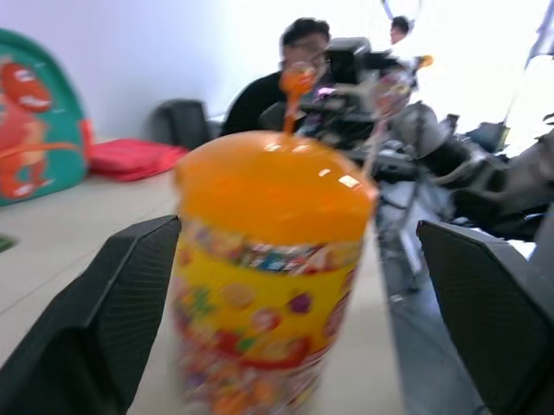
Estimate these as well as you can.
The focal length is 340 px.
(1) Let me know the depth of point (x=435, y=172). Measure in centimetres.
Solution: ~43.6 centimetres
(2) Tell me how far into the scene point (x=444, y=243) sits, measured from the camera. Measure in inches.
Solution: ~3.4 inches
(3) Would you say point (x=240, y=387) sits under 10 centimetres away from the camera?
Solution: No
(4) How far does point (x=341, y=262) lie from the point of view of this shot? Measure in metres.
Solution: ~0.183 metres
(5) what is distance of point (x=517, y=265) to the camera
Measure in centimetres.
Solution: ~6.6 centimetres
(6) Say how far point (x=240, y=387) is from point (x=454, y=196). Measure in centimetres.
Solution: ~35.5 centimetres
